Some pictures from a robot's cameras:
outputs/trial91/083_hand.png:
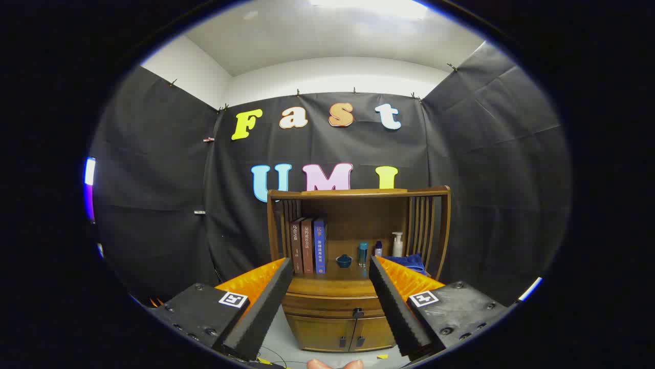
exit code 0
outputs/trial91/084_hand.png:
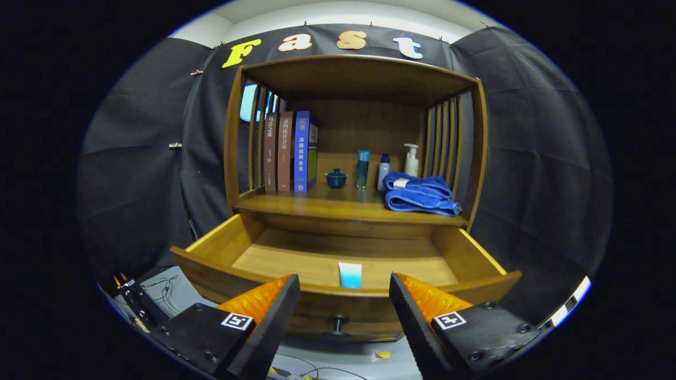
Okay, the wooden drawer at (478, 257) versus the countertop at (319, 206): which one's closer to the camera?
The wooden drawer.
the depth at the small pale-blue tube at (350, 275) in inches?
Roughly 12.4 in.
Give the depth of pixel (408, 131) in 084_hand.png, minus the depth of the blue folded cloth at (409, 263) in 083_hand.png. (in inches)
3.9 in.
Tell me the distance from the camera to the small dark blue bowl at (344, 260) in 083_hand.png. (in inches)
Roughly 26.9 in.
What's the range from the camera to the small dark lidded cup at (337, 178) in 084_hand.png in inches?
Roughly 22.9 in.
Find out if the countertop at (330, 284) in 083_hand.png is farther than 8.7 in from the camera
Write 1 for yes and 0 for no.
1
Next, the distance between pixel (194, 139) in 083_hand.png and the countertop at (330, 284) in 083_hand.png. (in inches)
Roughly 59.4 in.
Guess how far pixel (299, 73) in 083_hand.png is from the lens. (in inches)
Roughly 57.0 in.
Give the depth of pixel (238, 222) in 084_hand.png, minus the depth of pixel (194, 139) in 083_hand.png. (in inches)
-24.2 in.
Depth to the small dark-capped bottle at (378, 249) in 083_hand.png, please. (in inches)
Roughly 26.8 in.
